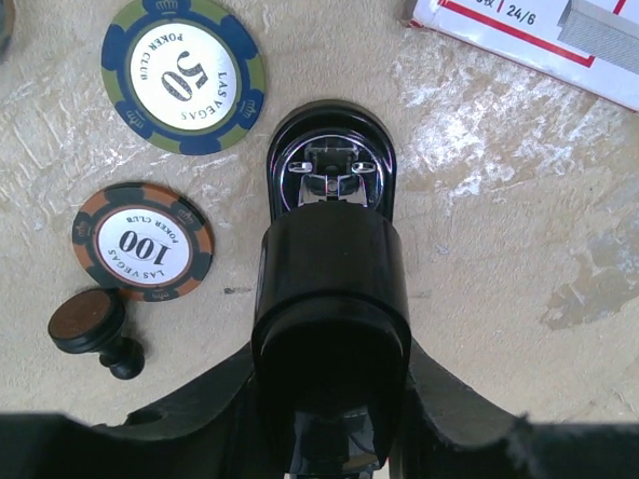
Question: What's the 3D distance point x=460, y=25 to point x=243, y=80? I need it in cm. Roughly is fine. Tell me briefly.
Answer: ~6 cm

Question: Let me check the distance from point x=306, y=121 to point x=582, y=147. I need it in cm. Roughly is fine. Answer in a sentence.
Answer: It comes to 8 cm.

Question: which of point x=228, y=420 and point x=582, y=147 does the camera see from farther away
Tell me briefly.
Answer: Point x=582, y=147, I'd say.

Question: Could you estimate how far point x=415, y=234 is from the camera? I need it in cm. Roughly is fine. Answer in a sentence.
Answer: I'd estimate 15 cm.

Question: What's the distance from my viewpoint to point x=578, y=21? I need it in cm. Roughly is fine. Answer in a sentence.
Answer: The depth is 10 cm.

